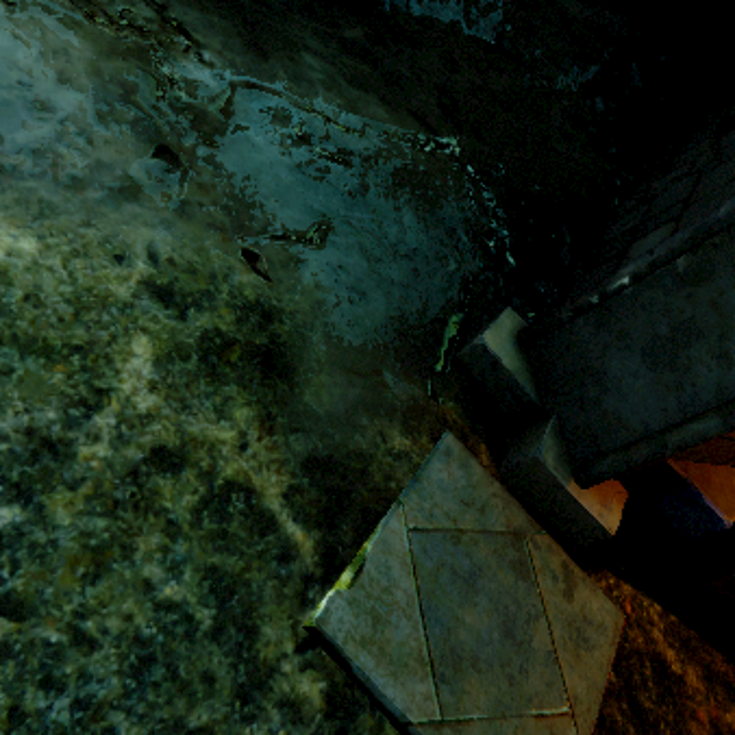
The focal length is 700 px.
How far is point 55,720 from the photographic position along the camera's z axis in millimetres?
1738

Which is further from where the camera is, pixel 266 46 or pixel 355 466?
pixel 266 46

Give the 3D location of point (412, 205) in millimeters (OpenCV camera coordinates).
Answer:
(217, -864, 3714)

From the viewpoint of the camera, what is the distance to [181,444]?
2277mm

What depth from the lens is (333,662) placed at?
2260 millimetres

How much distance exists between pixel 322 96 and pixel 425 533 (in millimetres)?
2383

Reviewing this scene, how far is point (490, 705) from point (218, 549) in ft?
3.65

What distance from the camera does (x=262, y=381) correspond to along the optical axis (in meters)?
2.59

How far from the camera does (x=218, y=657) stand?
2.05 meters

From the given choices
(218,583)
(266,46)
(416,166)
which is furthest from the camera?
(416,166)

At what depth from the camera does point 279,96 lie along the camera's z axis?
11.4 ft

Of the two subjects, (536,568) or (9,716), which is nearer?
(9,716)

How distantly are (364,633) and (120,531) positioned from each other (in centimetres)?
87

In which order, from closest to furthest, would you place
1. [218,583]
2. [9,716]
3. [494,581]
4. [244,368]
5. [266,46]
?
[9,716], [218,583], [244,368], [494,581], [266,46]

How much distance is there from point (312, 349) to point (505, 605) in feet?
4.07

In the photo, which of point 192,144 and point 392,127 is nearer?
point 192,144

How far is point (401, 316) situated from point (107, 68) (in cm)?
165

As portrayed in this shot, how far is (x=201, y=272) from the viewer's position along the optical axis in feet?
8.74

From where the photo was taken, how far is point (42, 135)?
2.49m

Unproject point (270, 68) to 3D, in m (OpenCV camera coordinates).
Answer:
(-0.52, -1.56, 3.55)

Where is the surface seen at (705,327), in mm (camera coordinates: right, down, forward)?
(1249, -156, 2750)

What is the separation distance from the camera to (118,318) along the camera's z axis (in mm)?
2353

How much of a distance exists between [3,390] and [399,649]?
153 centimetres
